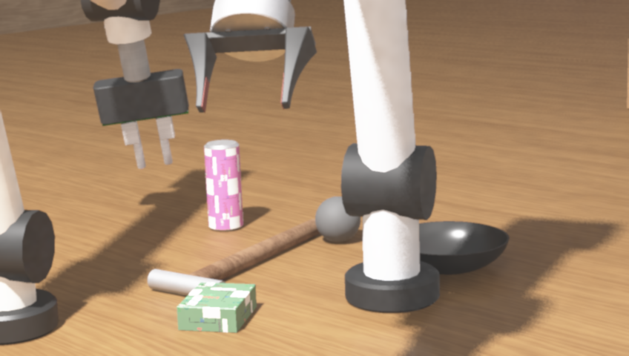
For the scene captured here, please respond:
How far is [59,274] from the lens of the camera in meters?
1.643

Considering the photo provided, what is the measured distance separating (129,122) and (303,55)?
0.886m

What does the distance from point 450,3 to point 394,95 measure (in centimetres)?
401.2

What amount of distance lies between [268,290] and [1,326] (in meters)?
0.346

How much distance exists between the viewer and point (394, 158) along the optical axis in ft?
4.629

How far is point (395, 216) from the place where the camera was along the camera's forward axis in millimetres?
1435

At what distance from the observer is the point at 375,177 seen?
1.421 m

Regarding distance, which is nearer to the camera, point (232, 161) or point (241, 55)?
point (241, 55)

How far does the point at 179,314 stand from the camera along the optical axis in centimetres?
140.6

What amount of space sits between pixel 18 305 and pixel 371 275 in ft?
1.391

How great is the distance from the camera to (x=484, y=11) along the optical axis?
16.070 ft

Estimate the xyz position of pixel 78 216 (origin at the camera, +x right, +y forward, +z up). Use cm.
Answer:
(-38.4, 193.7, -6.3)

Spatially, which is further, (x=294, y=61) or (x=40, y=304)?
(x=40, y=304)

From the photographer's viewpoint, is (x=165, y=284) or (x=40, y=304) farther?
(x=165, y=284)

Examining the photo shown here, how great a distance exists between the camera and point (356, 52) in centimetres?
136.8

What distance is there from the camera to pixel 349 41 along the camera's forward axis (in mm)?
1377

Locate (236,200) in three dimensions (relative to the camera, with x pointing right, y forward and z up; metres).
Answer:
(-0.118, 1.813, -0.034)
